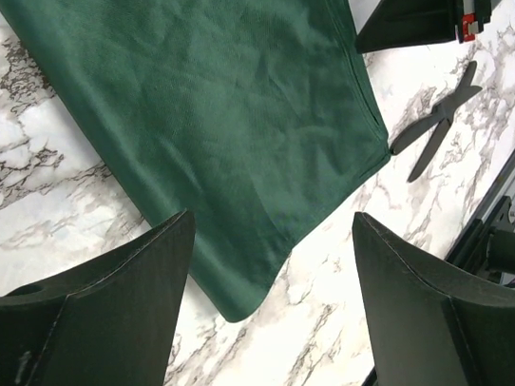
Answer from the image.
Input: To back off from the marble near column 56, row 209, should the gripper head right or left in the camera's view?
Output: Right.
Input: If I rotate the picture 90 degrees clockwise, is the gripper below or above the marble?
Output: Below.
